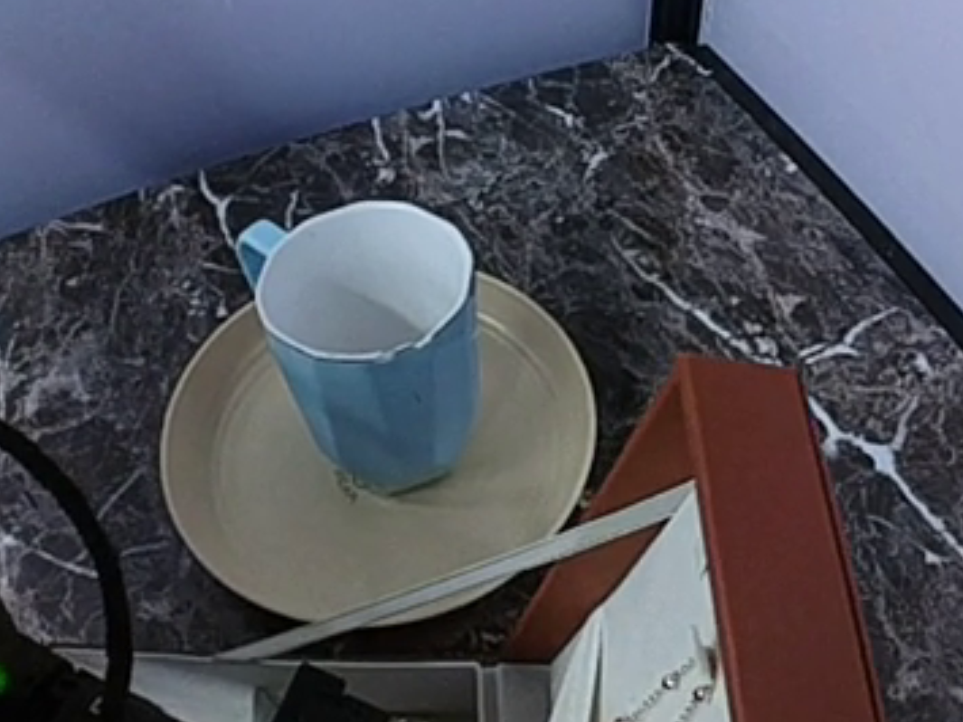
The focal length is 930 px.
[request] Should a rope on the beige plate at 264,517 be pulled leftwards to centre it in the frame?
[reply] no
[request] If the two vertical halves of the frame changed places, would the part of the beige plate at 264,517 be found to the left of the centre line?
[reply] no
